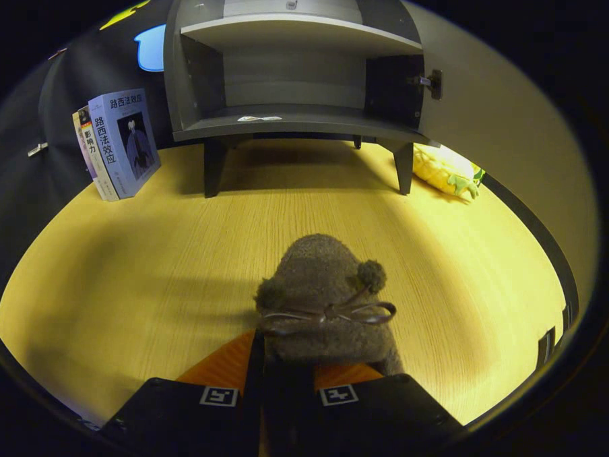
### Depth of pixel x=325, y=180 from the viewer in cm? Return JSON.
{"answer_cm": 35.2}

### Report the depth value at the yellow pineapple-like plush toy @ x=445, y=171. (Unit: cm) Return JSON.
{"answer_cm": 33.2}

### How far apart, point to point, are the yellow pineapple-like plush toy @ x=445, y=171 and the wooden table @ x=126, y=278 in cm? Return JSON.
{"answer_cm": 50.8}

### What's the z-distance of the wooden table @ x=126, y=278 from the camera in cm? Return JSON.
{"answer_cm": 17.3}

